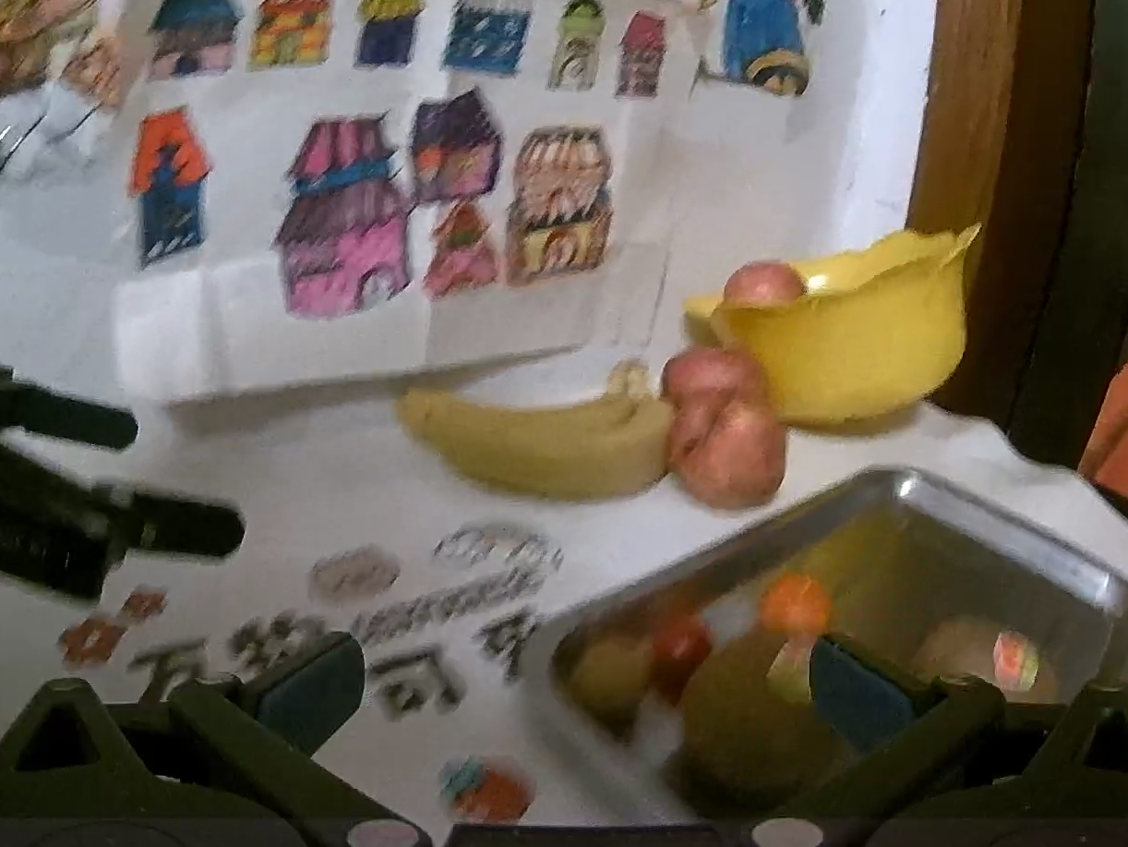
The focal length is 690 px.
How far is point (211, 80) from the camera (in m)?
0.263
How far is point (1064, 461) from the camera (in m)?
0.660
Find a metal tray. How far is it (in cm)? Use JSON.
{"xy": [904, 550], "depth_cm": 34.1}
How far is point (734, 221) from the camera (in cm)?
50.4
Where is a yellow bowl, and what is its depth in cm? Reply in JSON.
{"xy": [873, 337], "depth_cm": 37.5}
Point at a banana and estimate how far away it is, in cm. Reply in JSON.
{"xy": [602, 446], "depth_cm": 35.2}
